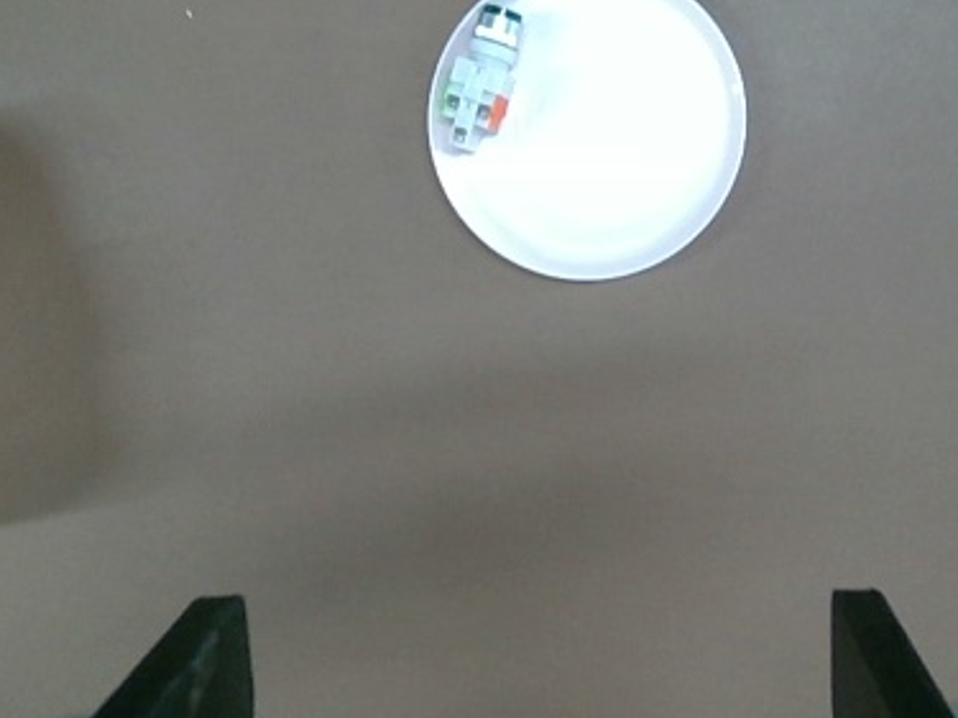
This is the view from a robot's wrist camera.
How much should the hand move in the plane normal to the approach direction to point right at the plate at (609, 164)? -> right: 17 mm, up: 62 mm
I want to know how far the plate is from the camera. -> about 589 mm
